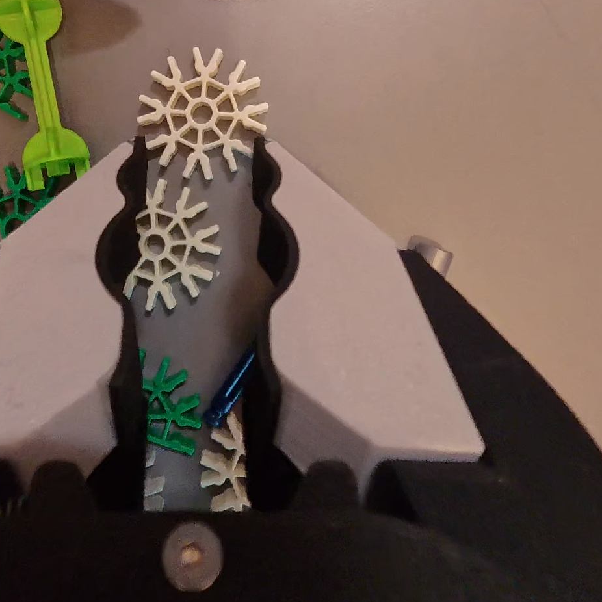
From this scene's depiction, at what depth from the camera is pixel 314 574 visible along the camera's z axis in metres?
0.06

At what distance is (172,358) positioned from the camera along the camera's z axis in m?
0.16

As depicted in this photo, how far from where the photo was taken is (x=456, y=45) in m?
0.15

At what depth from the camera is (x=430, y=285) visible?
9.4cm

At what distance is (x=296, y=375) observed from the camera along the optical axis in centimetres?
7.6

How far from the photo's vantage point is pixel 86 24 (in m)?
0.14

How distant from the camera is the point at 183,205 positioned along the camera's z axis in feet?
0.48

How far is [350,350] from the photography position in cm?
8.1

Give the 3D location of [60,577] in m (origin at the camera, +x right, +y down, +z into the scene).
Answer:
(-0.023, 0.025, 0.051)

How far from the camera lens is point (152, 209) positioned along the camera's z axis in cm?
14.6
